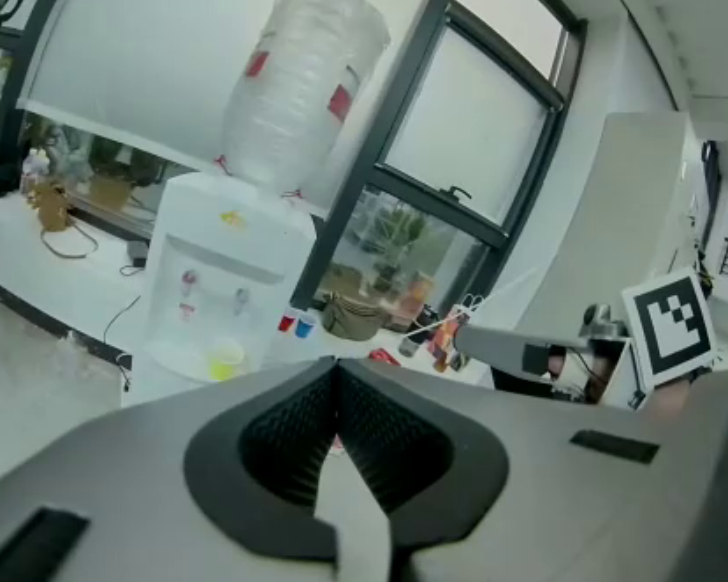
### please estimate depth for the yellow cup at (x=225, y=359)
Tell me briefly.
Maybe 55.0cm.

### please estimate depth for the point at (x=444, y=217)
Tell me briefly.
Maybe 121.0cm.

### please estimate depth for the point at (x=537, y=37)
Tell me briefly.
Maybe 95.0cm.

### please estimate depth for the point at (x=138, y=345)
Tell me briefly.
Maybe 49.6cm.

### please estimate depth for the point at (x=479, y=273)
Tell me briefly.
Maybe 150.9cm.

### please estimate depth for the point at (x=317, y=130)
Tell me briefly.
Maybe 45.3cm.

